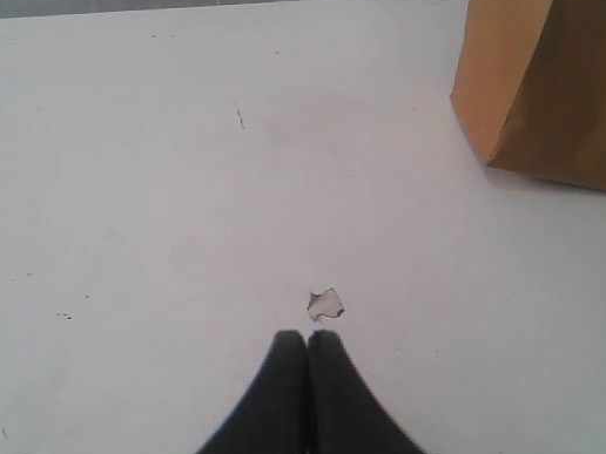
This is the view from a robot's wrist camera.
Question: Is the point at 141,212 at less than 100 cm from the camera?
Answer: yes

Question: Distance of the point at 116,429 from camera < 10 cm?
Answer: no

Question: Pick the nearer of the point at 529,426 and the point at 484,89.
Answer: the point at 529,426

